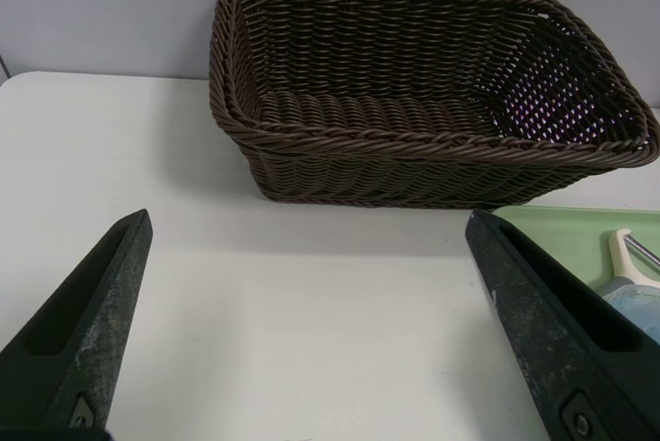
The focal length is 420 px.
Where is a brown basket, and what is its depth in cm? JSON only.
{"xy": [419, 138], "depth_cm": 25.4}
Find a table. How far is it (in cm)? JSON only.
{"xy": [262, 342], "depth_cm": 27.7}
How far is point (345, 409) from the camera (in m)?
0.255
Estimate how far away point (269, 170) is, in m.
0.293
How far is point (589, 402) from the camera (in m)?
0.072
